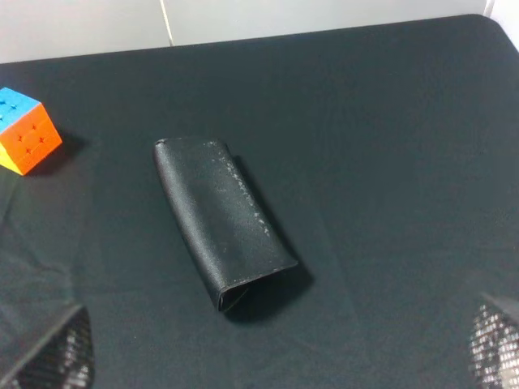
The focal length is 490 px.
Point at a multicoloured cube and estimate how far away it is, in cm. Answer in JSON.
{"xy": [29, 137], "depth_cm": 49.9}
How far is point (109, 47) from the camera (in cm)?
66.0
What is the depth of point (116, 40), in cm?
65.5
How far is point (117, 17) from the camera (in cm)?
63.3
